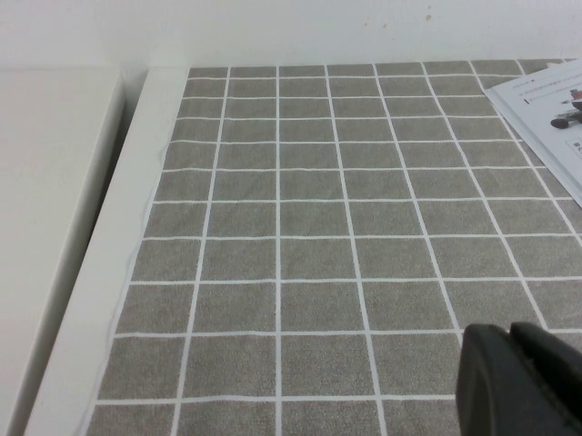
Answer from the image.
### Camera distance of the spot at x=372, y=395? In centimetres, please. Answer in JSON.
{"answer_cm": 27.4}

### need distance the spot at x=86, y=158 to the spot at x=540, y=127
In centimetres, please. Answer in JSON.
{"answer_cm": 37.2}

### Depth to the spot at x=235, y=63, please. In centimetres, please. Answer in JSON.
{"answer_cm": 56.8}

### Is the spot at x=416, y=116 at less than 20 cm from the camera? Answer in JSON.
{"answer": false}

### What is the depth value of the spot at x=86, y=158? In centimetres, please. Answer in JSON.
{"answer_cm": 44.4}

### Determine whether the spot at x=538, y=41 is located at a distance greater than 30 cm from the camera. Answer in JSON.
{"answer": true}

